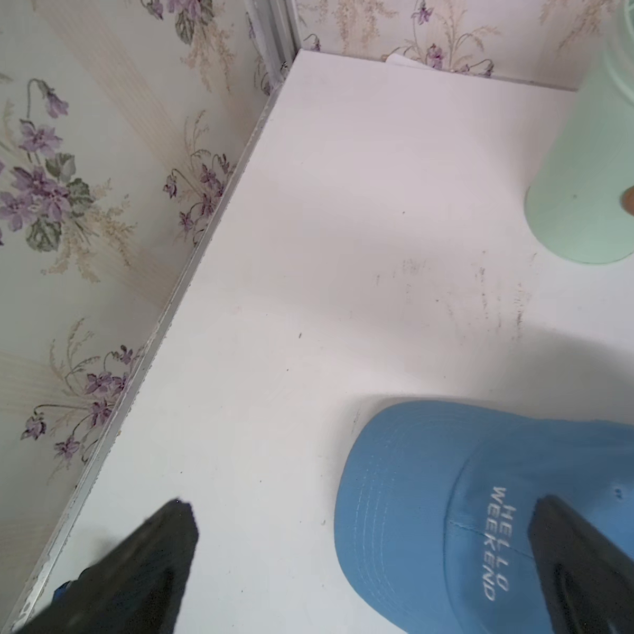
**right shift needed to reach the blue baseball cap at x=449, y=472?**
yes

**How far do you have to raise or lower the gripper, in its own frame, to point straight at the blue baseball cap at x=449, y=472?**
down 3.8 inches

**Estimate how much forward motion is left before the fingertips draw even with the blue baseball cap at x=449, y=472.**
approx. 3.7 inches

